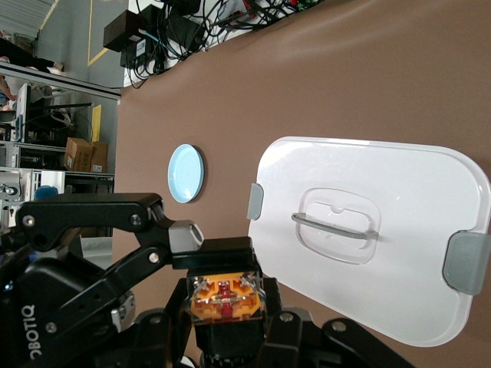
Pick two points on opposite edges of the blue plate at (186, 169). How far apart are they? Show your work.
Physical size ~ 17.9 cm
Edge pixels: (186, 144), (186, 202)
Size in pixels = 202 - 144 = 58 px
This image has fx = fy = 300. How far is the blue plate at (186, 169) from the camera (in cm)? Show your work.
Depth = focal length * physical size / size in pixels = 300 * 17.9 / 58 = 92.6 cm
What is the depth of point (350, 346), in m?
0.096
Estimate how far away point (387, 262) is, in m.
0.363
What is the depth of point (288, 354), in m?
0.088
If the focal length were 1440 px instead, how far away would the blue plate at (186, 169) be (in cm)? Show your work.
Depth = focal length * physical size / size in pixels = 1440 * 17.9 / 58 = 444.4 cm
